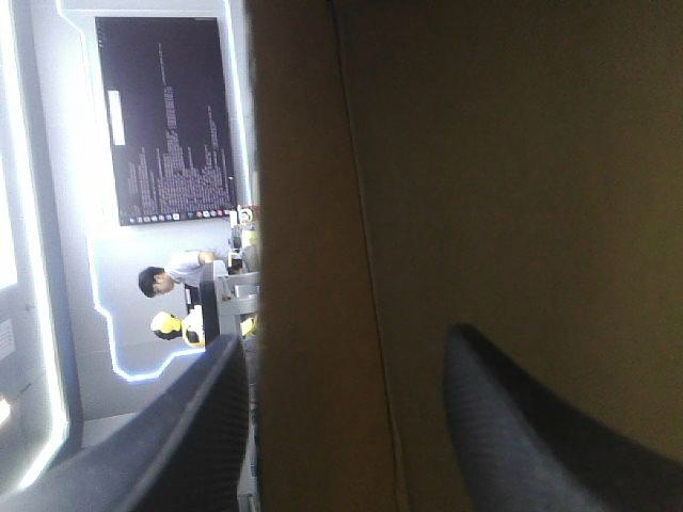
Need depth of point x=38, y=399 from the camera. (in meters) 4.694
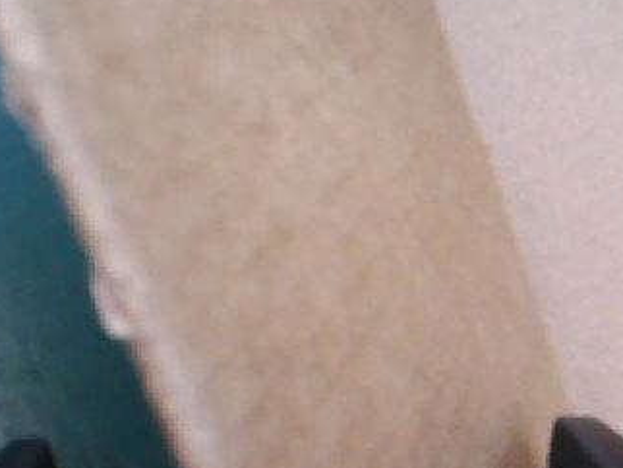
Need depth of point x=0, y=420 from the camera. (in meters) 0.174
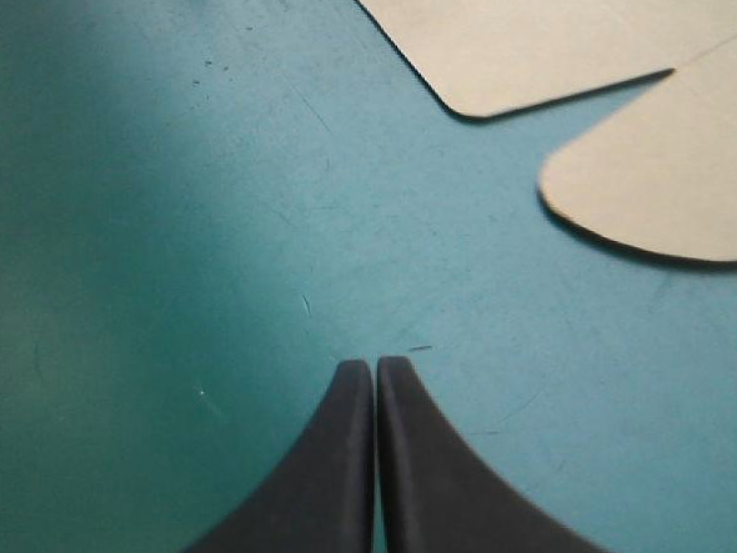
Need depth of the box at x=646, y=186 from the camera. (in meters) 0.282
